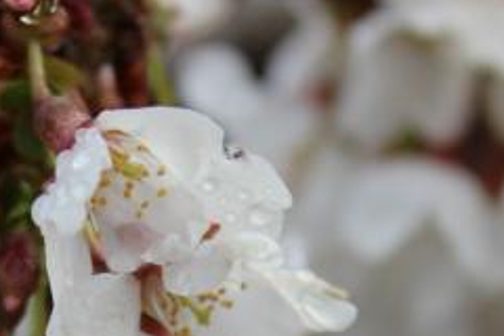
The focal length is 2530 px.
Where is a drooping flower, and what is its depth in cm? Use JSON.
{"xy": [160, 229], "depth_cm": 24.2}
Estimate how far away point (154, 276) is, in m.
0.248
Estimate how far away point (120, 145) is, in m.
0.243
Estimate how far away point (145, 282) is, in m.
0.248
